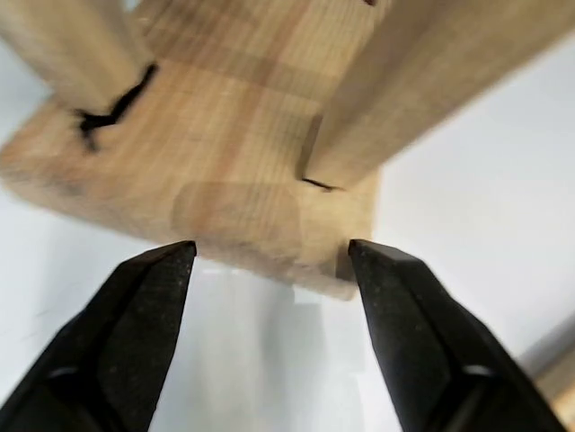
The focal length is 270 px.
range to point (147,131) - 11.4 centimeters.
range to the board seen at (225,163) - 11.3 centimeters.
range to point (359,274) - 9.0 centimeters.
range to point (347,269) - 10.5 centimeters.
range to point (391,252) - 7.9 centimeters.
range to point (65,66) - 8.7 centimeters.
